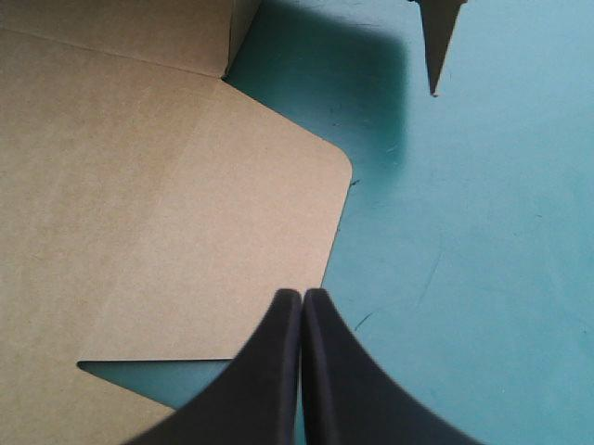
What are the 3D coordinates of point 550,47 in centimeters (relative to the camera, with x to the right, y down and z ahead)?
(17.2, -10.4, 31.3)

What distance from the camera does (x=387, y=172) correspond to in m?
0.25

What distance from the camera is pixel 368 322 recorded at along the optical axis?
0.731 feet

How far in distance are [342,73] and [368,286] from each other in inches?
5.22

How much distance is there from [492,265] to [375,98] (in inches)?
4.55

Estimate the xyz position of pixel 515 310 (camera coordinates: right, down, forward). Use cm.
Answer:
(10.9, 5.4, 22.9)

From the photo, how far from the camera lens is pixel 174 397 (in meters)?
0.20

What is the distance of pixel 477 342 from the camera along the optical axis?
0.729 feet

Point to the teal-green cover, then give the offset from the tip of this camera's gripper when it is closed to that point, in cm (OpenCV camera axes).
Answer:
[483, 233], offset (9.9, -1.5, 12.4)

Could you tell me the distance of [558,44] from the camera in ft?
1.03

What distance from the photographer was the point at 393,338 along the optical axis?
0.722ft

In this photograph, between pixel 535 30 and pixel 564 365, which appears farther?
pixel 535 30

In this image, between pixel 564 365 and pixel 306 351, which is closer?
pixel 306 351

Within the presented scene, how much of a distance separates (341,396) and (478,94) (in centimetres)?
25.6

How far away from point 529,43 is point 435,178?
0.452 ft

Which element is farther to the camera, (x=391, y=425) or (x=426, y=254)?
(x=426, y=254)

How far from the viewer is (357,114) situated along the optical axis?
0.888 feet

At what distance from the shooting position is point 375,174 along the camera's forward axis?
0.25m
